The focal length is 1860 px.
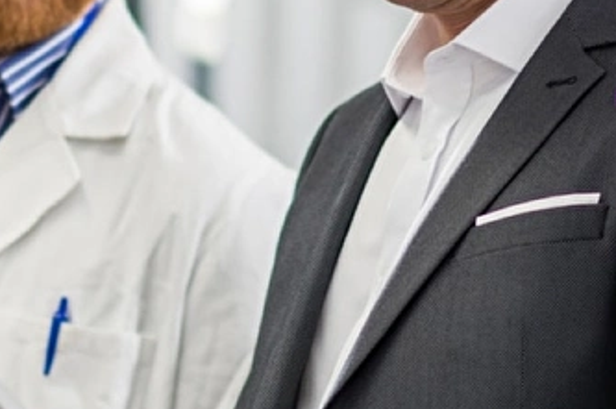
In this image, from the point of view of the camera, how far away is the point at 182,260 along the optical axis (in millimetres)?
2178

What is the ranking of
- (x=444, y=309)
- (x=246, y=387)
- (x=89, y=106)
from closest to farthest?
(x=444, y=309) < (x=246, y=387) < (x=89, y=106)

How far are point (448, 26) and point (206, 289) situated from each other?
1.69 ft

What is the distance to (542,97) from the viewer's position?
1.64m

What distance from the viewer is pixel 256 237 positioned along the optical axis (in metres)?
2.20

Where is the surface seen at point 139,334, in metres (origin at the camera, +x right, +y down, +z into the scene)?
(-0.19, 0.15, 2.15)

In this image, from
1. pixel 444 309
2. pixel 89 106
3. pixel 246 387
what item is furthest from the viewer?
pixel 89 106

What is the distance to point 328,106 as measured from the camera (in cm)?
448

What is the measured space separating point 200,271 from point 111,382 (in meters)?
0.16

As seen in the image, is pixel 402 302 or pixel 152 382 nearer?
pixel 402 302

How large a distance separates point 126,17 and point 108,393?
519 millimetres

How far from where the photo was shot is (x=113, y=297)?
2.17 metres

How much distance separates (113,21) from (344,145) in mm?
538

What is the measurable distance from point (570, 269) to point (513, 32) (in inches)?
10.8

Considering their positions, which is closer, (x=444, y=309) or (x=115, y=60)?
(x=444, y=309)

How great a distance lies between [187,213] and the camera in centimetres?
220

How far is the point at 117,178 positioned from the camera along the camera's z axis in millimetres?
2247

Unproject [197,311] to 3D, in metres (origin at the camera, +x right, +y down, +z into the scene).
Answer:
(-0.13, 0.12, 2.17)

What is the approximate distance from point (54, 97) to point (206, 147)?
0.20 meters

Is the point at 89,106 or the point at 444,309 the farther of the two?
the point at 89,106

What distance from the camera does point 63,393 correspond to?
2.12 metres

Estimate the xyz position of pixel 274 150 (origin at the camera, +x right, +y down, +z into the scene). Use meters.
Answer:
(-0.08, -0.13, 4.52)

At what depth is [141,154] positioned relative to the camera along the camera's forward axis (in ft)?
7.42
